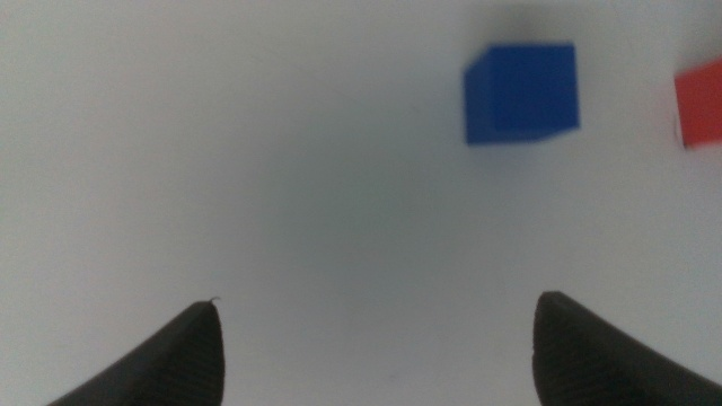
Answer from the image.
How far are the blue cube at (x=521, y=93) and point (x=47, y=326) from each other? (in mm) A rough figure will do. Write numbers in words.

two hundred ninety-nine millimetres

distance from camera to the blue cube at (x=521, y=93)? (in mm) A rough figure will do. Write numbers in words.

two hundred seventy-one millimetres

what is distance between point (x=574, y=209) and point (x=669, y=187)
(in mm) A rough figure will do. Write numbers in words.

sixty-four millimetres

